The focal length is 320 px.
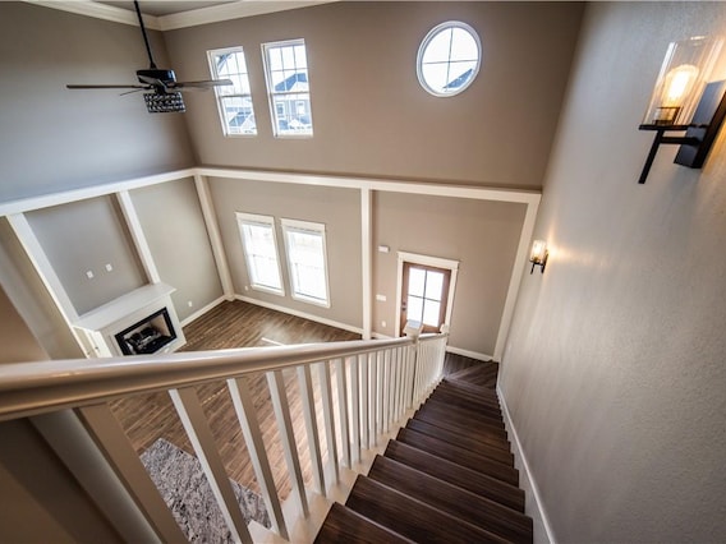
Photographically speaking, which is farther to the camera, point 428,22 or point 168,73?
point 428,22

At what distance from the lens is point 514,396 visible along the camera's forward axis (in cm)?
315

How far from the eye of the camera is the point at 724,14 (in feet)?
3.40

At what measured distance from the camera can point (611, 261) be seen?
61.2 inches

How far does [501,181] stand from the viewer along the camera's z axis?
4.14 metres

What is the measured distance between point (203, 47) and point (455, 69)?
404 centimetres

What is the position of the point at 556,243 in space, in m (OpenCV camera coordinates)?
(1.65, -0.24, 2.68)

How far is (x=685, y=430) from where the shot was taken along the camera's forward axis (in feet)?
2.92

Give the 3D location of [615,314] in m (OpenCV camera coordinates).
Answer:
(1.14, 0.19, 1.42)

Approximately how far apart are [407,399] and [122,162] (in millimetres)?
5606

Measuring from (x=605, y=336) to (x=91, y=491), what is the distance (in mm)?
1847

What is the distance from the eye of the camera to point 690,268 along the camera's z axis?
99cm

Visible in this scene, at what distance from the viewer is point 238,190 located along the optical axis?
6037 mm

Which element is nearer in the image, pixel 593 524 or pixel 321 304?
pixel 593 524

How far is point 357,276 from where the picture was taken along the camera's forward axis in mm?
5646

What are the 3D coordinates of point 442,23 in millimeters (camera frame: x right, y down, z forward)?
(933, -2895, 3688)

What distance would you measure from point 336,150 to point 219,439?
170 inches

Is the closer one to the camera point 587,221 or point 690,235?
point 690,235

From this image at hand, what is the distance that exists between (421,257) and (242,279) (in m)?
4.07

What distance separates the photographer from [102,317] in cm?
475

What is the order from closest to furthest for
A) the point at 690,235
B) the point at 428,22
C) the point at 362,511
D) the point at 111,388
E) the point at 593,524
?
1. the point at 111,388
2. the point at 690,235
3. the point at 593,524
4. the point at 362,511
5. the point at 428,22

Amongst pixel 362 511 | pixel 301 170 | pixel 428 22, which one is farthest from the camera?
pixel 301 170

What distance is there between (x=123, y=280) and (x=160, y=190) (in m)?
1.66
